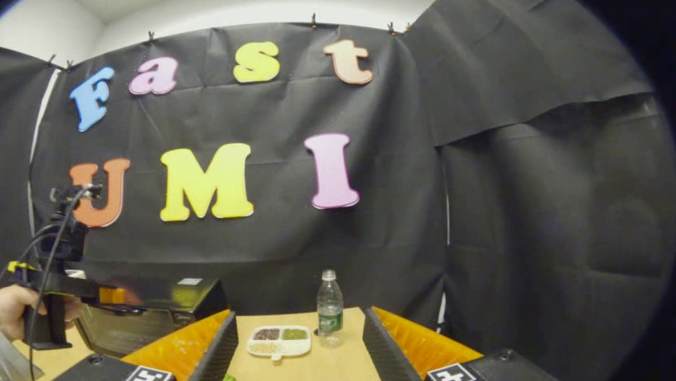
Seen from the camera, point <164, 272> lies at a depth of 746 millimetres.
The z-distance from the camera to point <471, 190> is 812 millimetres.
Relative to the camera, point <405, 187> sits at a depth of 953 millimetres.
From where the picture was taken, point <352, 126> is about 942 millimetres away.
Seen from the camera, point <357, 157> lies at a depth of 929 millimetres.
Seen from the camera, point <434, 191> lies at a depth of 964 millimetres.
Point <299, 96> has a depth from the camera of 932 millimetres.
